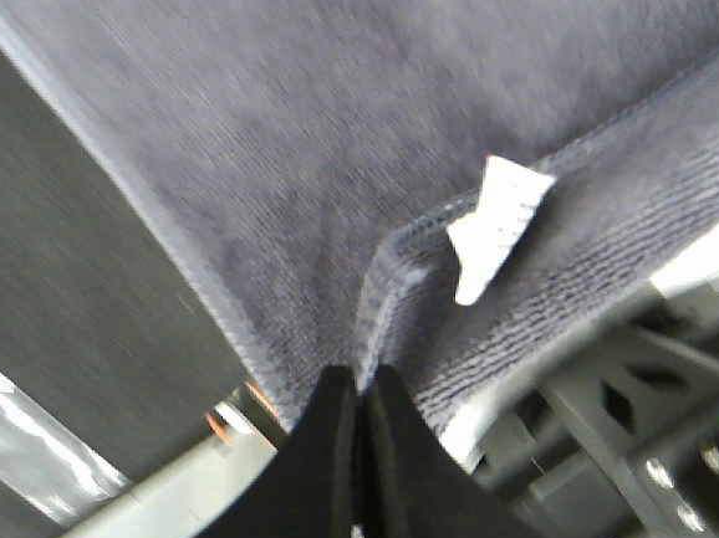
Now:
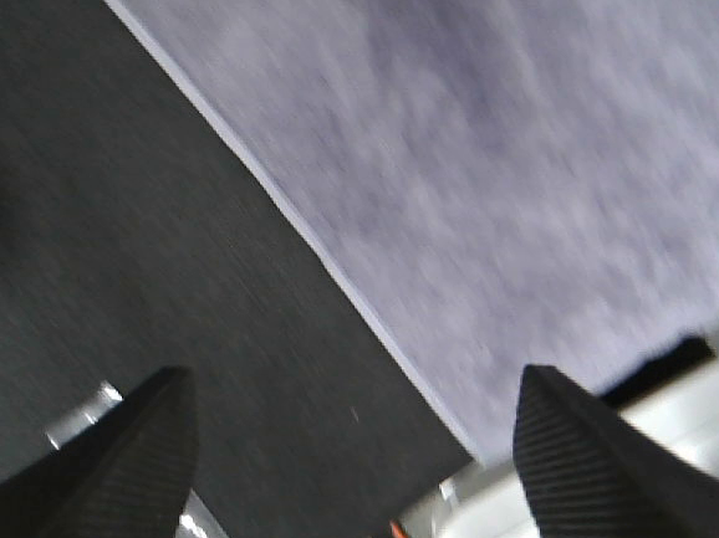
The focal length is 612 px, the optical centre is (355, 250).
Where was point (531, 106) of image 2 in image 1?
out of view
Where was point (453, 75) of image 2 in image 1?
out of view
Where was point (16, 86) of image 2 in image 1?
out of view
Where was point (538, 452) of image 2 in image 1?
on the gripper
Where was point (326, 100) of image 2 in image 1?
out of view
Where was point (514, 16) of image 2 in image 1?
out of view
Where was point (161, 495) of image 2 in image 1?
on the gripper
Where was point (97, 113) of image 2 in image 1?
out of view
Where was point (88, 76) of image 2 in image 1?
out of view
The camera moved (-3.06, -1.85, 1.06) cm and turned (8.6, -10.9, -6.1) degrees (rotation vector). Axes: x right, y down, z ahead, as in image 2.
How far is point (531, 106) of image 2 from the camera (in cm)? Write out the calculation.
Same point in image 1: out of view, so can't triangulate
Depth by eye: about 24.9 cm
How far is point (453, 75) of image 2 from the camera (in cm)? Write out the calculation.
Same point in image 1: out of view, so can't triangulate
Depth by eye: about 24.9 cm
